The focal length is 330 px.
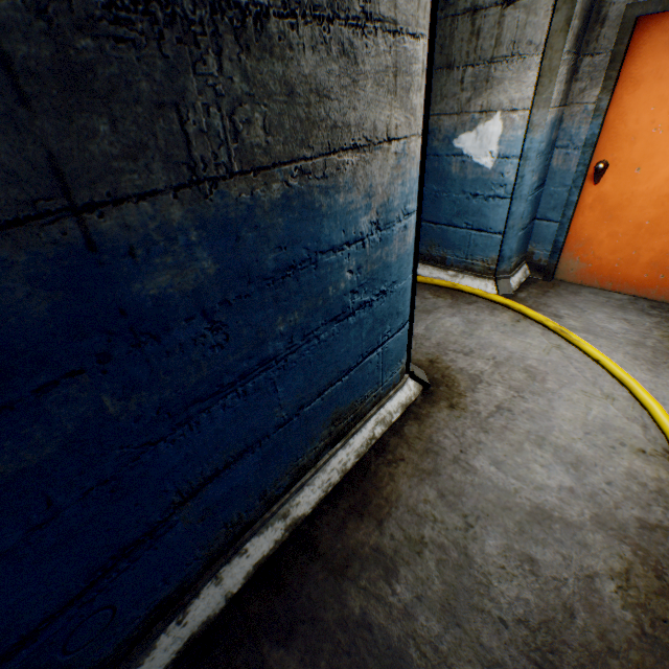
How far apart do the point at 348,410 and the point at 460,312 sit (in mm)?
1924

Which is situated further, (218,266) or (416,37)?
(416,37)

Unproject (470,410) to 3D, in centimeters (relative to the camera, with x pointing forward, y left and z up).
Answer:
(223, -91, -51)

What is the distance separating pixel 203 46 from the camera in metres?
0.75

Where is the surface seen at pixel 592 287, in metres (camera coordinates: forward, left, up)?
(3.47, -2.67, 0.48)

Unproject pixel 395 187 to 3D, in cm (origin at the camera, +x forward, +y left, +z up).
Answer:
(147, -27, 65)

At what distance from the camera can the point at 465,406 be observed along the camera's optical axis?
7.43 ft

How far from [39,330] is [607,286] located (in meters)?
4.31

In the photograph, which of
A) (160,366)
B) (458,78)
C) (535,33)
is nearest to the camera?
(160,366)

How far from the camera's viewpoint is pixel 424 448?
2.01m

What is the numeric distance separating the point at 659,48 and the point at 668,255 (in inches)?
62.7

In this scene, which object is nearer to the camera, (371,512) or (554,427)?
(371,512)

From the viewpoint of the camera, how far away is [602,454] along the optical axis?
75.0 inches

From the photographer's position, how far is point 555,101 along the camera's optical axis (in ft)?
8.84

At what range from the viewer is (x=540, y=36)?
2.41 meters

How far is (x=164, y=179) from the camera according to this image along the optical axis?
30.9 inches

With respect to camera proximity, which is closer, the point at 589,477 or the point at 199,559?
the point at 199,559

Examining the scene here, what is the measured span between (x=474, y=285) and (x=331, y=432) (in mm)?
2530

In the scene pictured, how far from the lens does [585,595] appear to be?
1.38 meters

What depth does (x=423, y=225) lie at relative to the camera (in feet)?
12.1

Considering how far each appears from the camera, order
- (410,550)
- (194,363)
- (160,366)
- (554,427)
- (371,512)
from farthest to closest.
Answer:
(554,427)
(371,512)
(410,550)
(194,363)
(160,366)

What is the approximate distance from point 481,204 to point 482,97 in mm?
854

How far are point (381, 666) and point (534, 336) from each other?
2.54m
